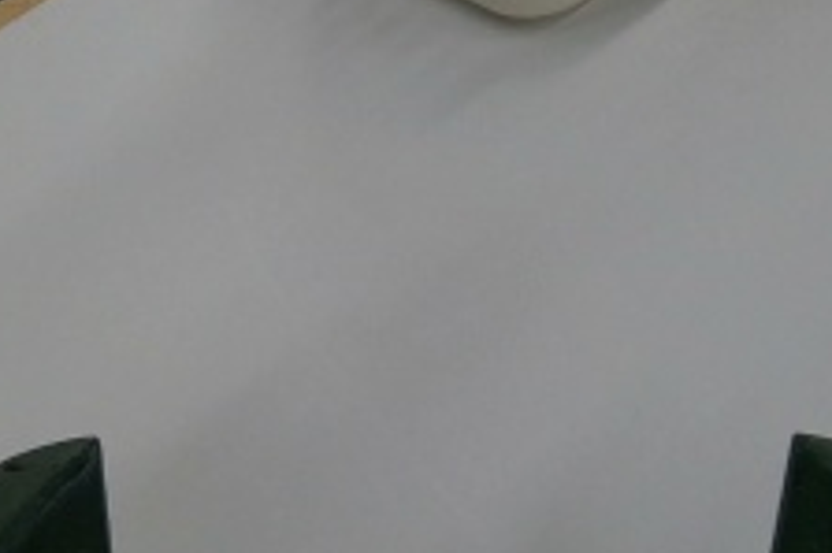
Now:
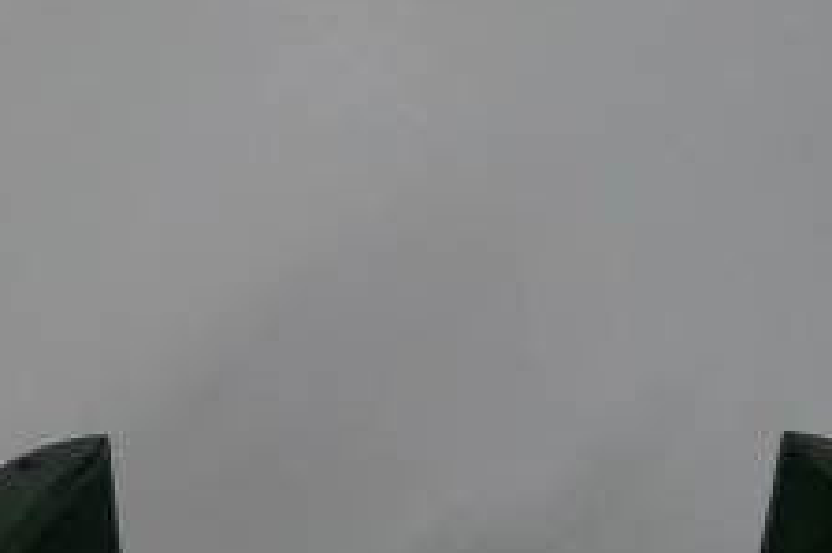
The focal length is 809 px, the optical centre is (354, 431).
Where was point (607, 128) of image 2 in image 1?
[588, 479]
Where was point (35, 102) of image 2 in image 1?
[10, 386]
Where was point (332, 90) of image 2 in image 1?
[308, 406]
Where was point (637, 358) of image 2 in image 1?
out of view
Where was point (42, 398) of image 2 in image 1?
out of view
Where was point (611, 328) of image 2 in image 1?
out of view
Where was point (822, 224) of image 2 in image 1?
out of view
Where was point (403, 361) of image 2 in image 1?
out of view
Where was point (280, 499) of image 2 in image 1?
out of view
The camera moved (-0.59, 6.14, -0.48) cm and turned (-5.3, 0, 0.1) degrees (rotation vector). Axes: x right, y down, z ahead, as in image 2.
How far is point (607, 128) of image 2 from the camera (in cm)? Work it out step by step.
Same point in image 1: (588, 479)
Lens distortion: small
With the camera's turn undone = (588, 479) rotated by (5.3, 0, -0.1) degrees = (588, 404)
Disparity in y = 404 − 128 = 276 px
Pixels from centre = 404 − 431 = -27 px
Depth = (focal length × move down − pixels from centre × move ahead) / disparity = (809 × 6.14 − (-27) × (-0.48)) / 276 = (4967.26 − 12.96) / 276 = 4954.3 / 276 = 18.0 cm
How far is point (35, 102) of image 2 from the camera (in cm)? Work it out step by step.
Same point in image 1: (10, 386)
Lens distortion: small
With the camera's turn undone = (10, 386) rotated by (5.3, 0, -0.1) degrees = (7, 311)
Disparity in y = 311 − 102 = 209 px
Pixels from centre = 311 − 431 = -120 px
Depth = (focal length × move down − pixels from centre × move ahead) / disparity = (809 × 6.14 − (-120) × (-0.48)) / 209 = (4967.26 − 57.6) / 209 = 4909.66 / 209 = 23.5 cm
